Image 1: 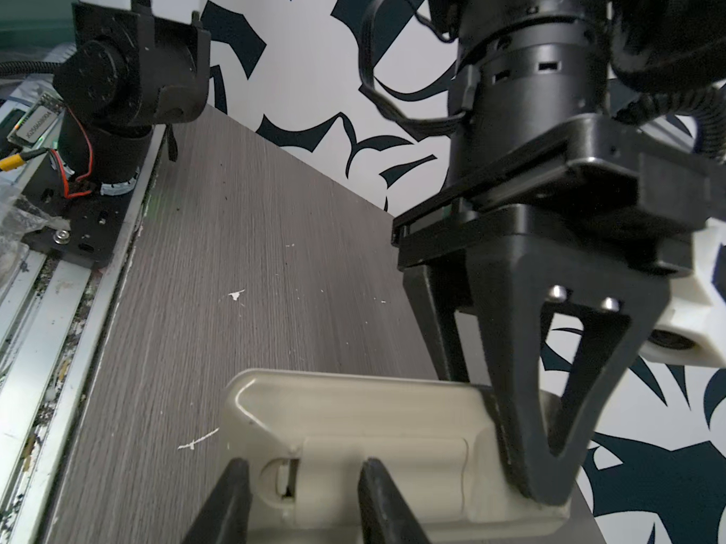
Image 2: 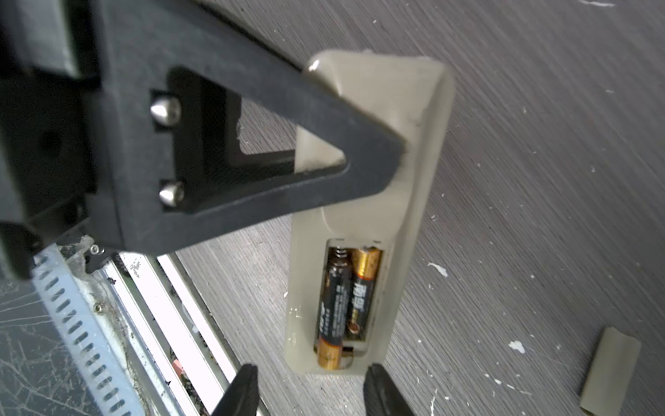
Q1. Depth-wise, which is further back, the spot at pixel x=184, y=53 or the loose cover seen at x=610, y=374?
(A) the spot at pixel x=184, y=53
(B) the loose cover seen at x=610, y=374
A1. (B)

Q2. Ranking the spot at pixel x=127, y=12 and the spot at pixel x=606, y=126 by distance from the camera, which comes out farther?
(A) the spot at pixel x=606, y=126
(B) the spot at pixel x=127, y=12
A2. (A)

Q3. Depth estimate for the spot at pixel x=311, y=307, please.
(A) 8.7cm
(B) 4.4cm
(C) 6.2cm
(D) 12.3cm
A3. (D)

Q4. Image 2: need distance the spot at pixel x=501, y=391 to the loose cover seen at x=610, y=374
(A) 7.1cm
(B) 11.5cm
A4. (A)

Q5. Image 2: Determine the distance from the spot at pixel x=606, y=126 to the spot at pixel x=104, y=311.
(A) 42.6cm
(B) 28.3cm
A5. (A)

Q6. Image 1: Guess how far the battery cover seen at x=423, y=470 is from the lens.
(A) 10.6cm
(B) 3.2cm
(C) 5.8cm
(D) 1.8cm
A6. (A)

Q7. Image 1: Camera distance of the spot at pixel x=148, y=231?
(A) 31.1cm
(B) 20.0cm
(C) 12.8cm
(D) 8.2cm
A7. (A)

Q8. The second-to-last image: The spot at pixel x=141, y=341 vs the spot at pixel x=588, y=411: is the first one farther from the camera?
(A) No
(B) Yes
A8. (B)

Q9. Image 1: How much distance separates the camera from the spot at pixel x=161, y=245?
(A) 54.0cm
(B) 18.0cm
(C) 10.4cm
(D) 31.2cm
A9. (D)

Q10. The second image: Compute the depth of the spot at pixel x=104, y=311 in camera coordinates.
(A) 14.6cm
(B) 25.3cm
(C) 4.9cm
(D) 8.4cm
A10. (B)

